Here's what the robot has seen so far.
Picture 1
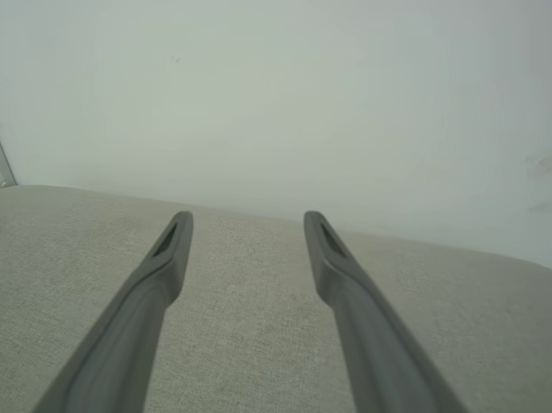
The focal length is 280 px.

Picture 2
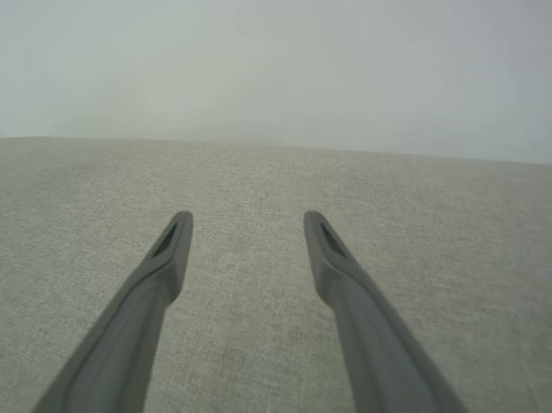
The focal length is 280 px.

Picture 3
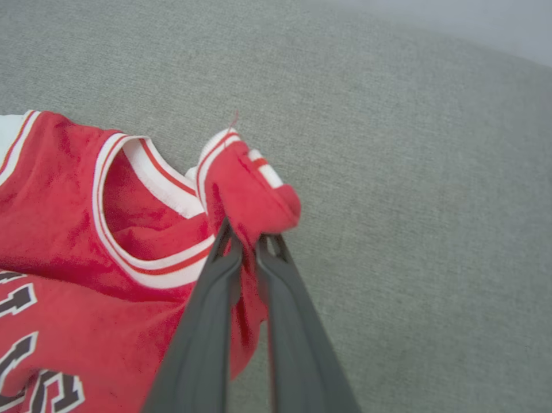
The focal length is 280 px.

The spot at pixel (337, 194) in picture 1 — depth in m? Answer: 0.634 meters
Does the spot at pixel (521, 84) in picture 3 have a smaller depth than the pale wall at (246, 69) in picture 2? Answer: Yes
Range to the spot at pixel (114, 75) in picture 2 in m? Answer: 0.514 meters
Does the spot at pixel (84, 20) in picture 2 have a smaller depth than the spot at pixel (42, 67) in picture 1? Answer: Yes
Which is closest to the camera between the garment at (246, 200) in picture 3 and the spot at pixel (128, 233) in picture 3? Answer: The garment at (246, 200) in picture 3
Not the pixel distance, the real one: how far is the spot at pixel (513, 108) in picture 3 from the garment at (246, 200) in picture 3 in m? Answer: 0.287 meters
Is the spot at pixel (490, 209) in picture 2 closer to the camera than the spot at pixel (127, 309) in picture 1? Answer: No
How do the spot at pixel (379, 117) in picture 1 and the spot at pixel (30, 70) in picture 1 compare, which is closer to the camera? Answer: The spot at pixel (379, 117) in picture 1
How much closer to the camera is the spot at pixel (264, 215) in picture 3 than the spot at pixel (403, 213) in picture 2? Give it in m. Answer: 0.134 meters
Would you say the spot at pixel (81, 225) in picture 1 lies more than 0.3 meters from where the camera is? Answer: Yes
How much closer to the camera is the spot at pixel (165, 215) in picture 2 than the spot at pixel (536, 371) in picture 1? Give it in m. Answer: 0.050 meters
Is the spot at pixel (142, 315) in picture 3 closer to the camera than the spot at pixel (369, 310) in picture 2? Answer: No
